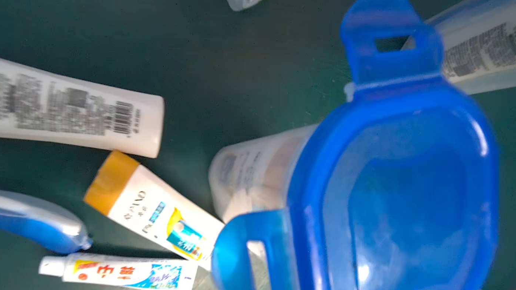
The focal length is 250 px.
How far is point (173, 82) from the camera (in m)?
0.186
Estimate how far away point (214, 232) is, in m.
0.186
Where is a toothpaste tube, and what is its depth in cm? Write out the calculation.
Position in the image: (121, 274)
Edge pixels: (42, 260), (193, 279)
Apparent size = sqrt((193 - 42)^2 + (279 - 260)^2) = 152 px
Physical size: about 10.5 cm
Distance = focal length * physical size / apparent size = 250 * 10.5 / 152 = 17.3 cm
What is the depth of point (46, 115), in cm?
14.5
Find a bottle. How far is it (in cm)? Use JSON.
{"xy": [503, 48], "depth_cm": 17.4}
